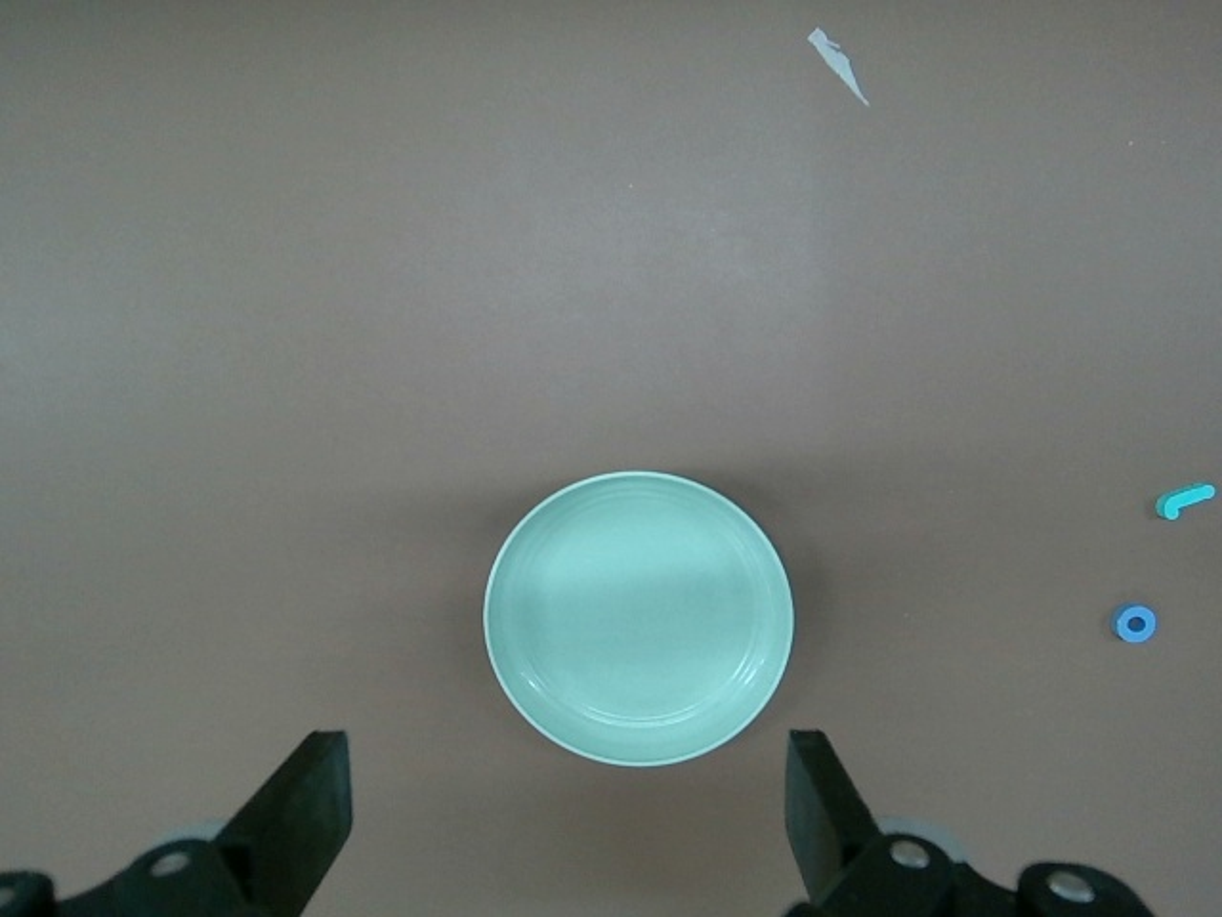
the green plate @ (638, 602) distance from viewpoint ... 492 millimeters
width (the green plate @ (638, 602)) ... 196 millimeters
